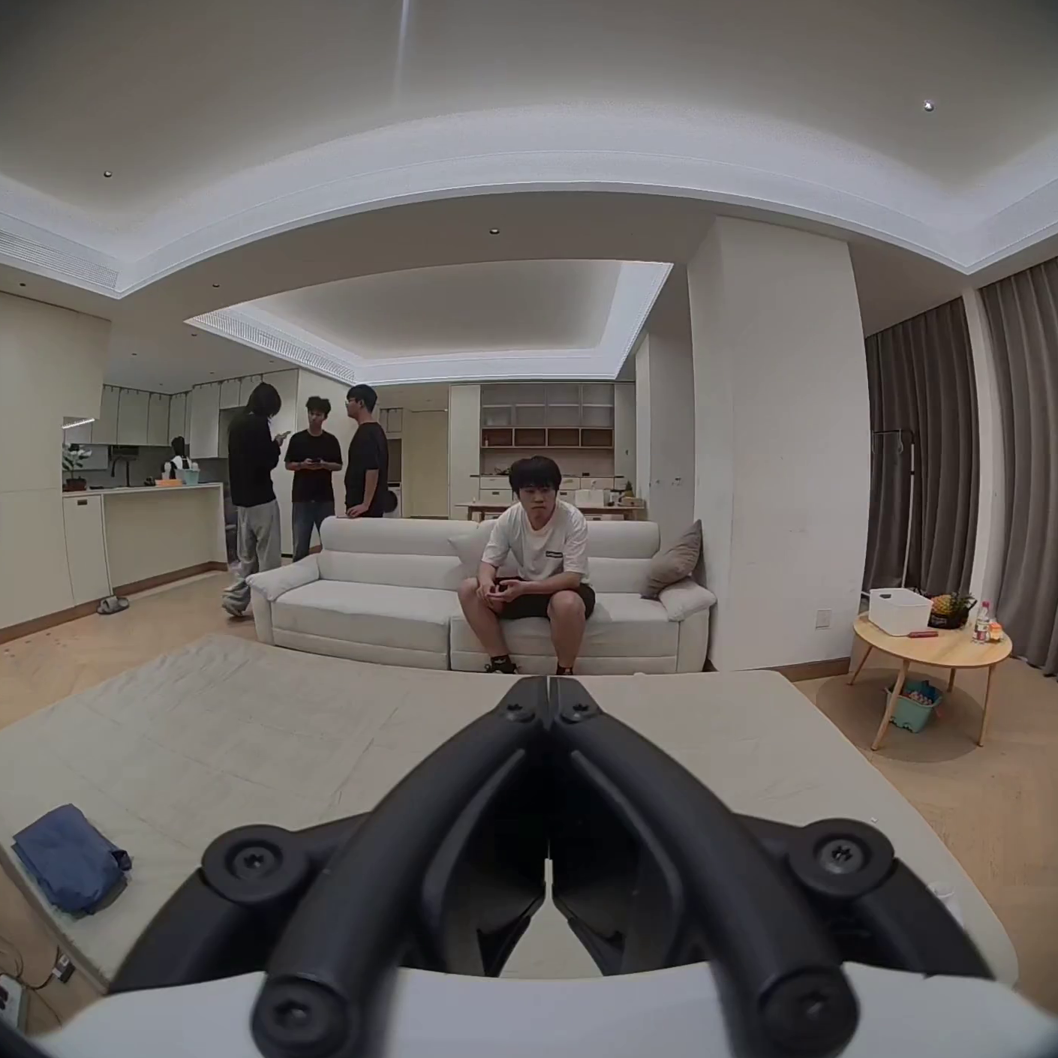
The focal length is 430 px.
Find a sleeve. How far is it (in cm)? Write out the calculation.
Position in the image: (575, 548)
Opposite edges: (575, 510), (575, 572)
Span in pixels = 572 - 510 = 62 px
True span: about 28.0 cm
Distance = focal length * true span / span in pixels = 430 * 28.0 / 62 = 194.2 cm
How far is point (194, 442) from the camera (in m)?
4.867
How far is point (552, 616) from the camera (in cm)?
177.0
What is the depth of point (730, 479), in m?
1.855
